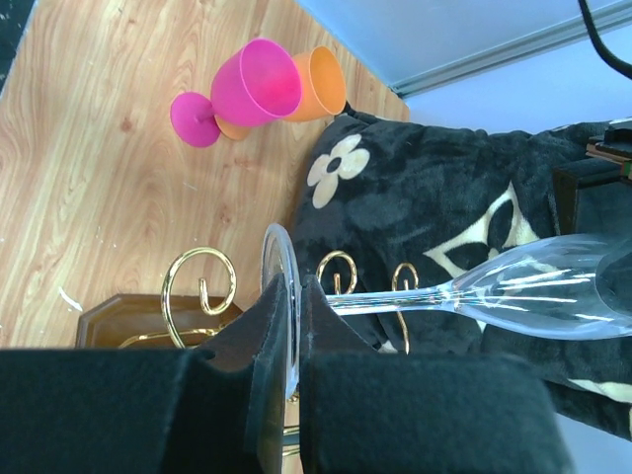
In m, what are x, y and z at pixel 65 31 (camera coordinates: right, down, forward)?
(-0.270, -0.223, 0.415)

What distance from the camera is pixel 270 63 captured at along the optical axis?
429mm

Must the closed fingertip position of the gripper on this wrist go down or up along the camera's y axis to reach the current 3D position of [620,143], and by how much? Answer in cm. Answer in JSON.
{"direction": "up", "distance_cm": 6.8}

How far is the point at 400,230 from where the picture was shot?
1.511 ft

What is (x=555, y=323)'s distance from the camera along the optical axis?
0.575 feet

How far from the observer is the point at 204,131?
1.732ft

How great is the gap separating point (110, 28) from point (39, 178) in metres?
0.198

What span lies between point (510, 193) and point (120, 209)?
441 millimetres

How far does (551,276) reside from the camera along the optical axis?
0.581ft

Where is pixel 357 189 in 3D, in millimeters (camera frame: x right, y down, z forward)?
(59, -60, 504)

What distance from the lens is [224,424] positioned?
0.050m

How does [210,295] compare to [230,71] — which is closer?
[230,71]

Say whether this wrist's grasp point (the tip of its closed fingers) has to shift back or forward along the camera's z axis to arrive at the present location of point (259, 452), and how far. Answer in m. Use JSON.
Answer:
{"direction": "back", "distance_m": 0.080}

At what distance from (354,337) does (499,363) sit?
0.055m

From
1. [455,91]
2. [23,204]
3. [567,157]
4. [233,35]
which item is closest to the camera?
[23,204]

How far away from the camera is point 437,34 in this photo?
30.03 inches

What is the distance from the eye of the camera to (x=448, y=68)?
0.844m

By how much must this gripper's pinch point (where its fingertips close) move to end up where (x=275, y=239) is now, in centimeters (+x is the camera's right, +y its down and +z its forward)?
(-0.9, -1.8, 1.2)

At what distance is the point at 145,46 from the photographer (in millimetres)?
478

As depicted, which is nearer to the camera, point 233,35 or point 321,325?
point 321,325

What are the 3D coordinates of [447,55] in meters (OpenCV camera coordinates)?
(0.288, -0.383, 0.816)

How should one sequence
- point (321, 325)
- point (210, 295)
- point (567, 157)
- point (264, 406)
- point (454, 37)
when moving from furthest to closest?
point (454, 37) > point (210, 295) > point (567, 157) > point (321, 325) > point (264, 406)

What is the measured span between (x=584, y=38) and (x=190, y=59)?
687 millimetres

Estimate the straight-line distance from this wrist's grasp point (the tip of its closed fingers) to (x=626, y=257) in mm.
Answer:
162

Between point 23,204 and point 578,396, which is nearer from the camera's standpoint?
point 23,204

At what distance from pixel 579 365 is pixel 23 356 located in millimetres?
491

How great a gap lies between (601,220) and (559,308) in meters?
0.087
